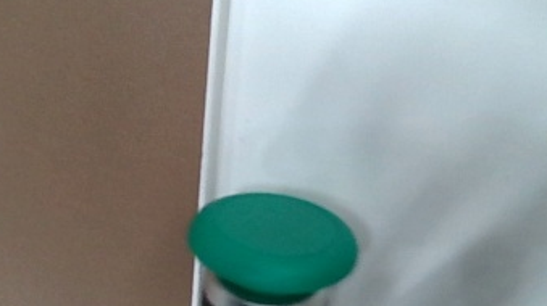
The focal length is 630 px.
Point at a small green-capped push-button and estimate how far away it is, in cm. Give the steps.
Location: (275, 247)
Edge pixels: (191, 248), (357, 248)
Size in pixels = 357 - 191 = 166 px
Actual size ≈ 3.8 cm
Depth = focal length * actual size / size in pixels = 630 * 3.8 / 166 = 14.4 cm
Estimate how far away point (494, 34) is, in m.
0.149
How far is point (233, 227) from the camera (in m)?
0.143
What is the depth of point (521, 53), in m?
0.149
